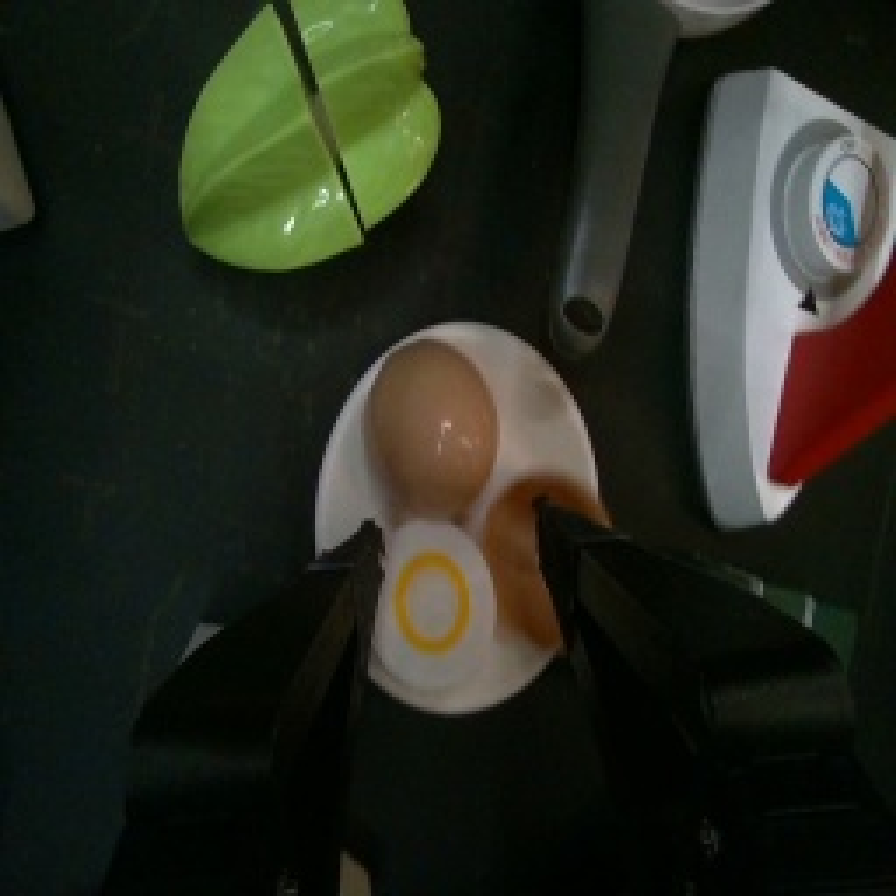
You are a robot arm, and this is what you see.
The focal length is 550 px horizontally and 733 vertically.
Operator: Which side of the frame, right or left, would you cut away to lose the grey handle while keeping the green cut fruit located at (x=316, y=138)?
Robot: Right.
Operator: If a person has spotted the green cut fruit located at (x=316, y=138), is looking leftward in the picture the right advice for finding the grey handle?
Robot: No.
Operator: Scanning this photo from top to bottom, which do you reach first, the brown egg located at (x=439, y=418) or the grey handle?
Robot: The grey handle.
